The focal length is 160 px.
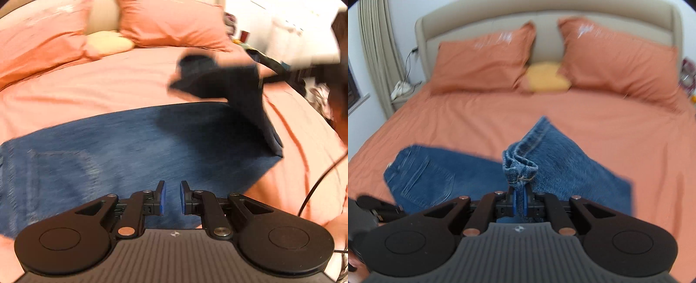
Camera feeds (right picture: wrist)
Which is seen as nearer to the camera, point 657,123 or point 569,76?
point 657,123

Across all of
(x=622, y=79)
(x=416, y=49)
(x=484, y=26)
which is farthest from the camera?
(x=416, y=49)

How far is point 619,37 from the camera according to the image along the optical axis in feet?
1.77

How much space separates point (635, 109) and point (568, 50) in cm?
44.0

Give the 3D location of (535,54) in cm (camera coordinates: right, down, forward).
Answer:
(8.1, -53.4, 82.4)

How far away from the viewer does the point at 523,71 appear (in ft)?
2.41

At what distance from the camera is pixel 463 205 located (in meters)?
0.08

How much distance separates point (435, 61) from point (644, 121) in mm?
1432

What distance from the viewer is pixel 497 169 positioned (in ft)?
1.37

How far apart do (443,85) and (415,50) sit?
79.9cm

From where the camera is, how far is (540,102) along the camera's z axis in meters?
0.66

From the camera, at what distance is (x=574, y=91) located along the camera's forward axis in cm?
70.8

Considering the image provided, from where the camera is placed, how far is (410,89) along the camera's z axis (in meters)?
1.24

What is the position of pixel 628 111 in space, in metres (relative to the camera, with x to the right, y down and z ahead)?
(0.444, -0.148, 0.557)

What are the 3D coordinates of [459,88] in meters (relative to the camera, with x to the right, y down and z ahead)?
(-0.351, -0.328, 0.827)

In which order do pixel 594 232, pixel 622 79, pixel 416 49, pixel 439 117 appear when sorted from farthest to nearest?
pixel 416 49, pixel 439 117, pixel 622 79, pixel 594 232

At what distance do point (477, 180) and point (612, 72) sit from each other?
27.44 inches

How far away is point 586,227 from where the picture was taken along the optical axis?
0.06 meters

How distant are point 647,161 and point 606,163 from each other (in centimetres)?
15.1

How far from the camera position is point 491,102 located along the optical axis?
0.72 m

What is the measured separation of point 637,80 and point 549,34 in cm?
52.5

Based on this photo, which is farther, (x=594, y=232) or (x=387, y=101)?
(x=387, y=101)
